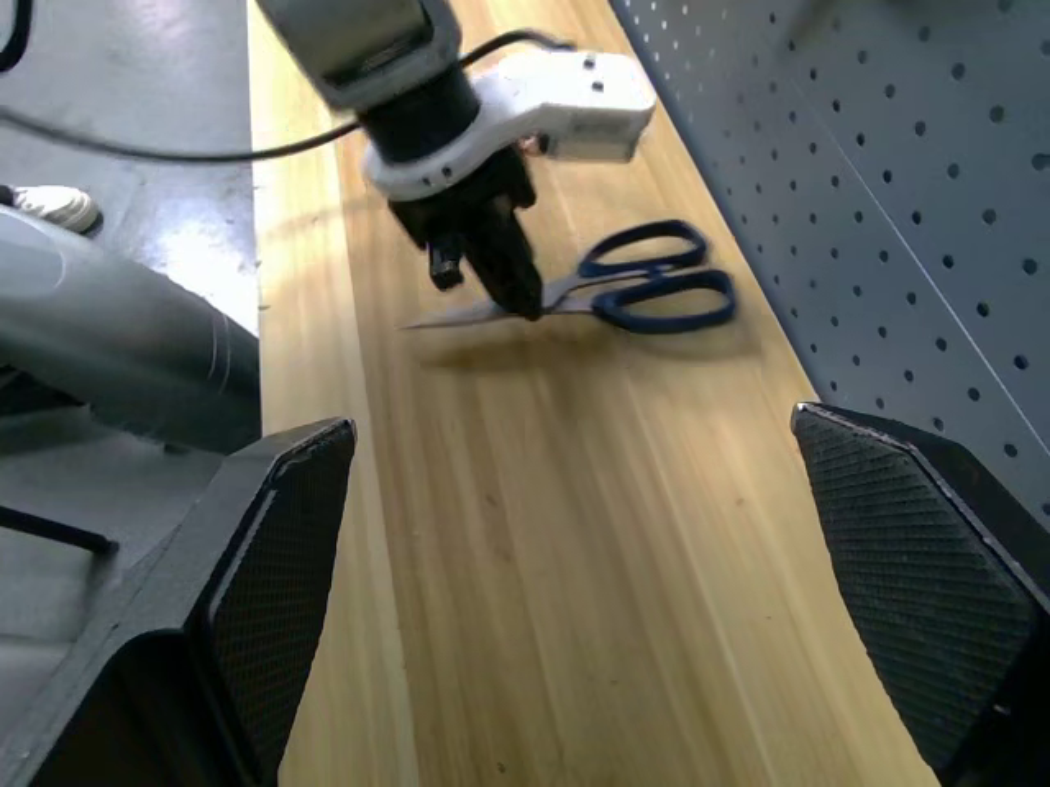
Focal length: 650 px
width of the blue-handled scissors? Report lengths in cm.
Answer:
9.4
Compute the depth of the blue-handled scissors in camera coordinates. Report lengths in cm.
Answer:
35.8
